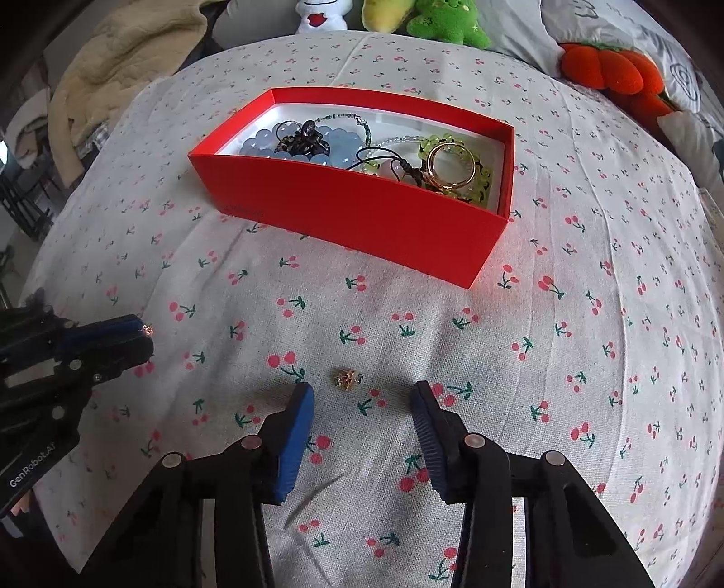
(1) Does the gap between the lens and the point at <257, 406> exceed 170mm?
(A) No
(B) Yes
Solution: A
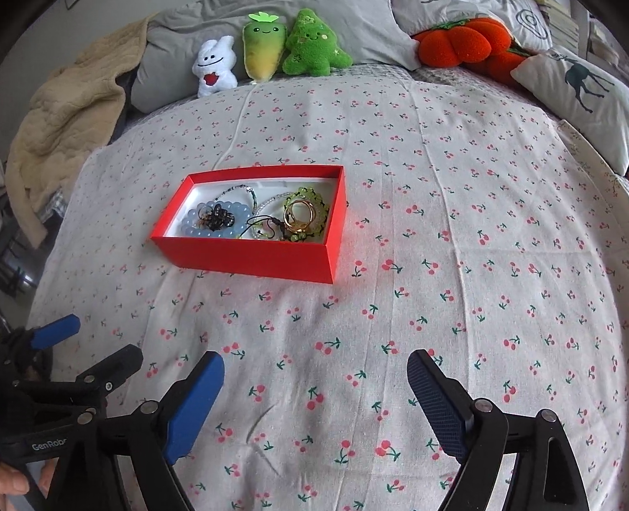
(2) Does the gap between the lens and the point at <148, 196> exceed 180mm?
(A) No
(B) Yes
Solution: B
